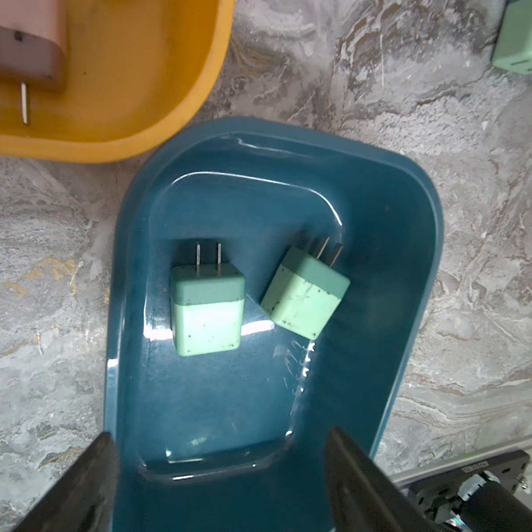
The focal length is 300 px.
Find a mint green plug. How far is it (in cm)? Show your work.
Position in the image: (306, 291)
Edges: (286, 328), (321, 261)
Size in pixels = √((321 - 286)² + (328 - 261)²) = 76 px
True size ≈ 4.4 cm
Distance = focal length · true size / size in pixels = 300 · 4.4 / 76 = 17.4 cm
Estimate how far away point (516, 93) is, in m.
0.220
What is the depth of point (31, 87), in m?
0.125
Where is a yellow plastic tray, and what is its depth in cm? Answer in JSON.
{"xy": [146, 48], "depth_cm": 14.4}
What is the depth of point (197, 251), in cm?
18.2
